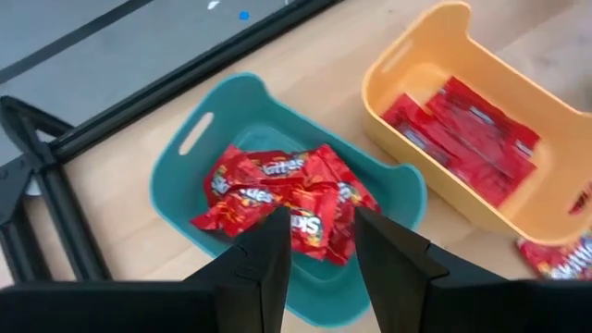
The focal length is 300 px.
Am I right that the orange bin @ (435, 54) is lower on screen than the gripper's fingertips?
nope
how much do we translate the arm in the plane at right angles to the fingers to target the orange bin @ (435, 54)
0.136 metres to the right; 0.063 metres up
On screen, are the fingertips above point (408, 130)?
nope
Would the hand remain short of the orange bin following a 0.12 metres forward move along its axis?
yep
